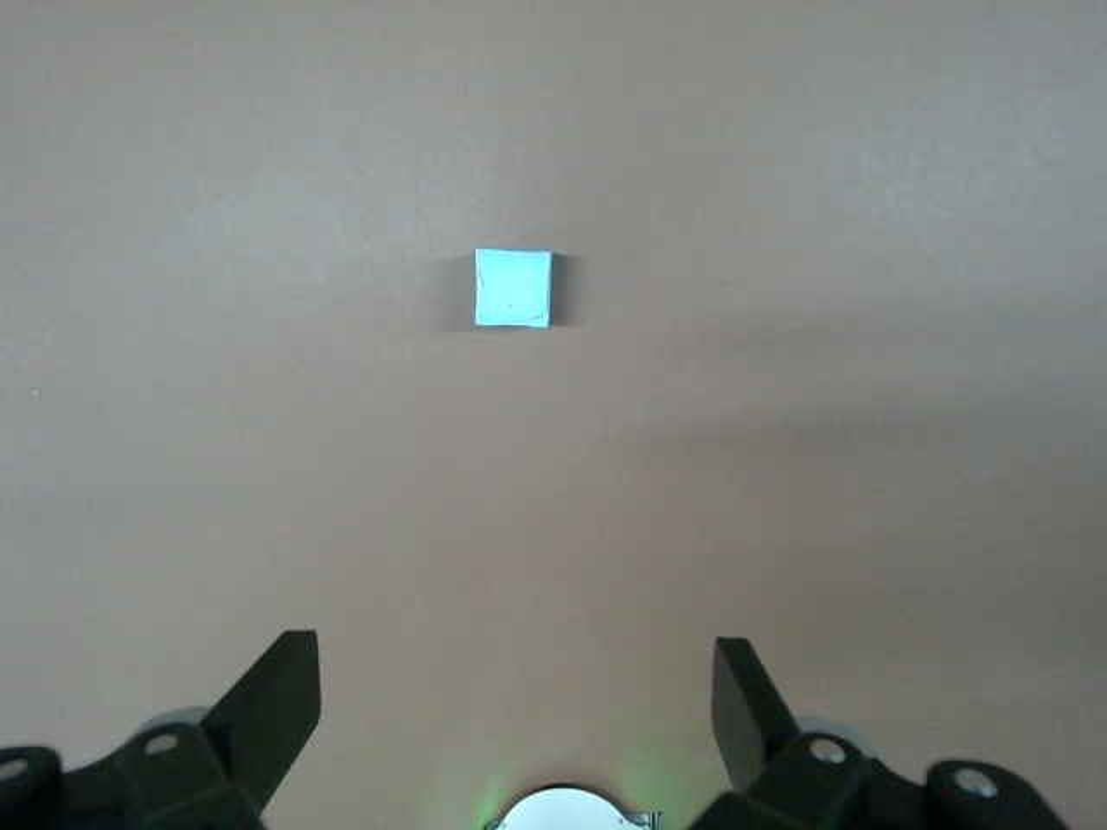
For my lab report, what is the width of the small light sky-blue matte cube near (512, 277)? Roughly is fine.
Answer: roughly 6 centimeters
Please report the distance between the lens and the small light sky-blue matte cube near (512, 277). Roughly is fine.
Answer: roughly 54 centimeters
